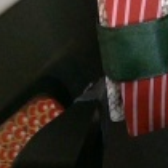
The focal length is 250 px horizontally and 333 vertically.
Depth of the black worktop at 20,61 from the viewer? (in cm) ~21.1 cm
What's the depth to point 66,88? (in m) ~0.217 m
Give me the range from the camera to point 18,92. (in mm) ~216 mm
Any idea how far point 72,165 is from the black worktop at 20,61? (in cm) ~14.5 cm
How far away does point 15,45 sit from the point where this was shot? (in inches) ~8.2 in
